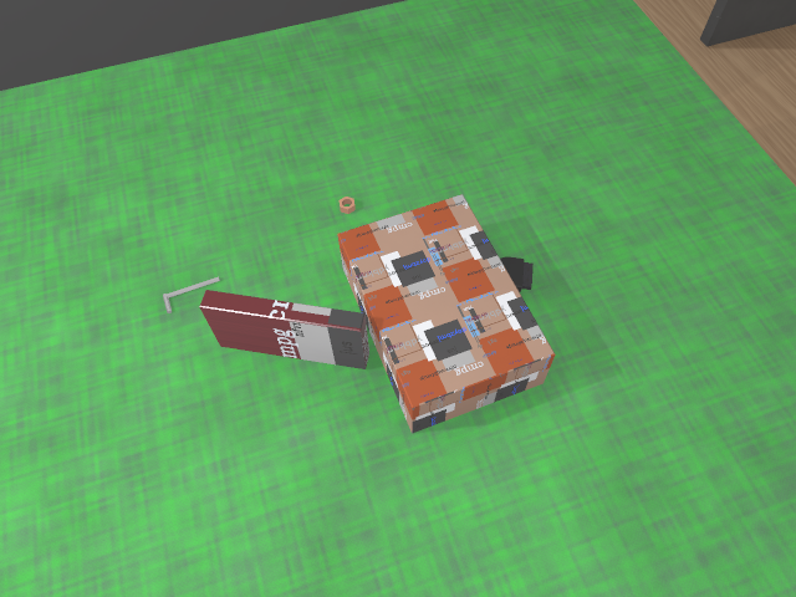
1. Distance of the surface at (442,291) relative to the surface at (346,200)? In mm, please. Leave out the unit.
150
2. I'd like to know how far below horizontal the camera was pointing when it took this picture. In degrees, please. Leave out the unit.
58
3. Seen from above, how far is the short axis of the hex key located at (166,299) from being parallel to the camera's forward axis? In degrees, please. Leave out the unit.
22
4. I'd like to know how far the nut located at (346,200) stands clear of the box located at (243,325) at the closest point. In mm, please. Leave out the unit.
127
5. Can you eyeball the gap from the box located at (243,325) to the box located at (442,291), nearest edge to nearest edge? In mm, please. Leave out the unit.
6
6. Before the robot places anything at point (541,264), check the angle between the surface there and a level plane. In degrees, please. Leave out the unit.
0
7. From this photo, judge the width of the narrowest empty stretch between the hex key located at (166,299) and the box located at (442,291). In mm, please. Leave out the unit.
99
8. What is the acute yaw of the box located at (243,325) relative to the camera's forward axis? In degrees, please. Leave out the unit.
78
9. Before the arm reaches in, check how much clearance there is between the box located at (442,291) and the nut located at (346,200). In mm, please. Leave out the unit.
52
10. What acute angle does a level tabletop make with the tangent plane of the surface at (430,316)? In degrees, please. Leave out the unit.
0
